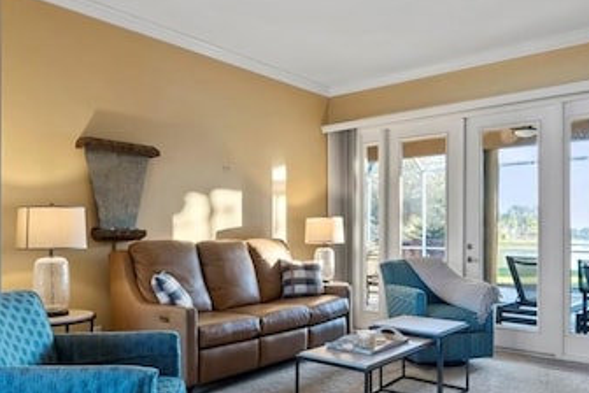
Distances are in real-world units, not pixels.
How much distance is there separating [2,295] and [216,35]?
10.4 ft

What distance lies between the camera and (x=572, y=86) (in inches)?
184

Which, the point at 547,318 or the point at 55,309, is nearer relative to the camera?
the point at 55,309

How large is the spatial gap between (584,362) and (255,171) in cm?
345

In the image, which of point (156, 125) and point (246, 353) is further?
point (156, 125)

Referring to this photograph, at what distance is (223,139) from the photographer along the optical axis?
5182mm

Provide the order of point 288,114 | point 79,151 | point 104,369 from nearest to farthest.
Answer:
point 104,369 → point 79,151 → point 288,114

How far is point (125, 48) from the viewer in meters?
4.35

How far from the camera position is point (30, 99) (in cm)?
370

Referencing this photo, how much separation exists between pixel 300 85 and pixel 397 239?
204 cm

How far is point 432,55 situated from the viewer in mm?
5336

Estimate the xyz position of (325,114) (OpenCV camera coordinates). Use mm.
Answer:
(361, -974, 6523)

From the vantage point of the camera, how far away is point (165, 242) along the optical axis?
4207 mm

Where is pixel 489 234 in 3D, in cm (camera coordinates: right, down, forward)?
(186, 37, 515)

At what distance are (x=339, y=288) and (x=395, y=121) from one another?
1948mm

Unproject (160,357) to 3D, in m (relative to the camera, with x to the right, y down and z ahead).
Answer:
(-0.65, 0.78, 2.53)

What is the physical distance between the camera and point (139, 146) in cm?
425

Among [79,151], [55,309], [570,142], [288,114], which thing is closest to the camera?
[55,309]

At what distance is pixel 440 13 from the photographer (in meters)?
4.29

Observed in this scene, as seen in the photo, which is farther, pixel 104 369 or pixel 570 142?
pixel 570 142

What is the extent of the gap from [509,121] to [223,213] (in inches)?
111

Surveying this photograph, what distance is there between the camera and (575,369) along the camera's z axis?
4321 mm

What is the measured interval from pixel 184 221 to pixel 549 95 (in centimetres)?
341
